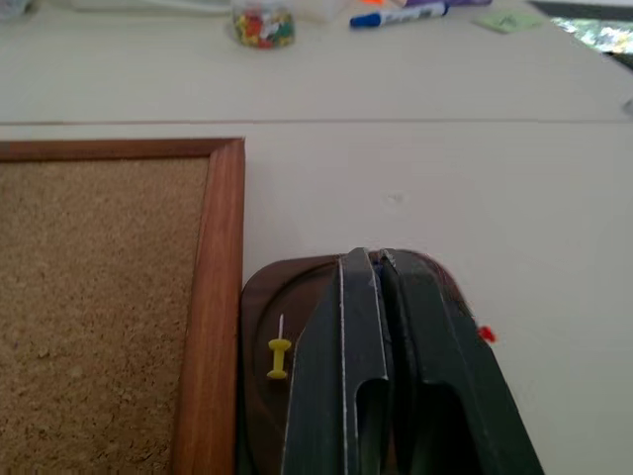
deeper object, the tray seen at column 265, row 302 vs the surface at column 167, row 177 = the surface at column 167, row 177
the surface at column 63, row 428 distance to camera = 0.120 meters
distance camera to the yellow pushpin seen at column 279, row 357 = 0.137 meters
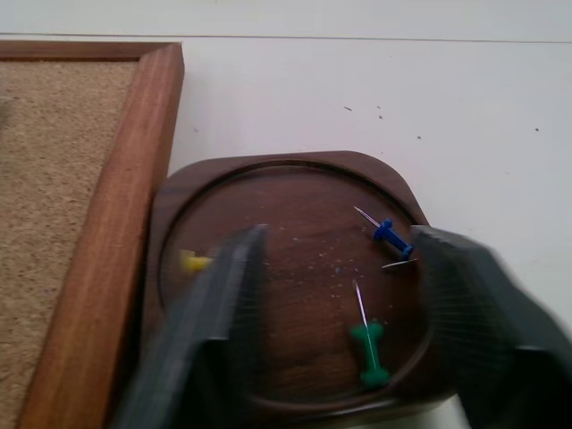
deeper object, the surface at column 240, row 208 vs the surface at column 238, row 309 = the surface at column 240, row 208
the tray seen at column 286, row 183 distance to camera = 0.128 meters
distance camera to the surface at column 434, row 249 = 0.090 meters
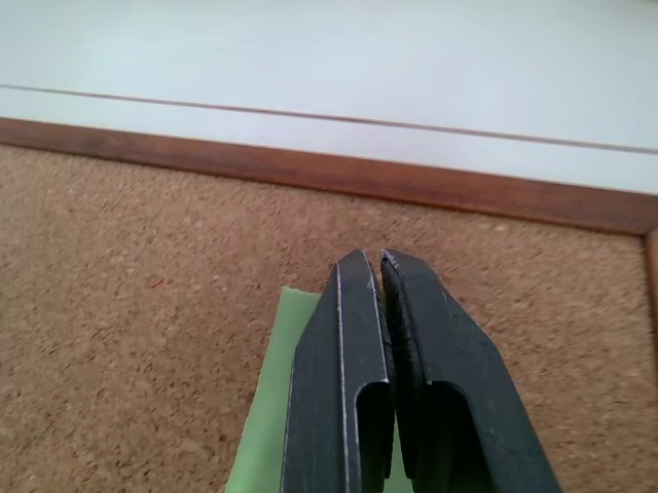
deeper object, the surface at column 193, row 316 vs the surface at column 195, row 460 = the surface at column 193, row 316
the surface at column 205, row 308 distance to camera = 0.126 meters
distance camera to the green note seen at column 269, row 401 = 0.105 meters
